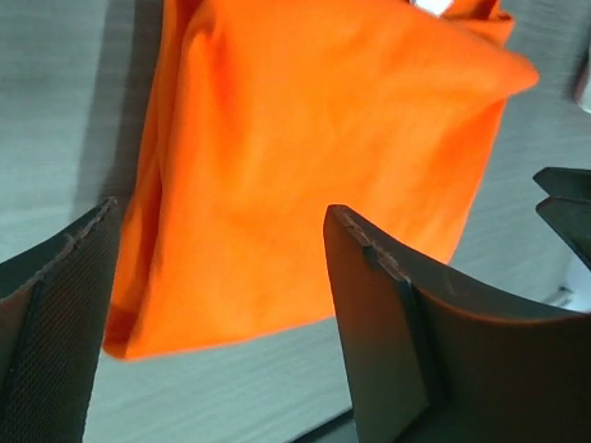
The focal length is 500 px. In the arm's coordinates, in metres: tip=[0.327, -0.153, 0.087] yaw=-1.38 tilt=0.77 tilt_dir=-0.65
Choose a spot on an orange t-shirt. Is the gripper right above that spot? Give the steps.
Orange t-shirt: pixel (308, 92)
Spot straight below the gripper: (120, 138)
Error right in the image ≈ 0.074 m
Error up in the image ≈ 0.014 m
Image right, in the arm's axes = (cos(yaw), sin(yaw)) = (cos(-1.38), sin(-1.38)) = (0.190, -0.982)
Image up, in the arm's axes = (-sin(yaw), cos(yaw)) = (0.982, 0.190)
Move = error right · image right + error up · image up = 0.074 · (0.190, -0.982) + 0.014 · (0.982, 0.190) = (0.028, -0.070) m
New position = tip + move = (0.327, -0.153) + (0.028, -0.070) = (0.355, -0.223) m
Distance to move = √(0.028² + (-0.070)²) = 0.075 m
Lined up (within 0.02 m)? 0.075 ≥ 0.02, so no
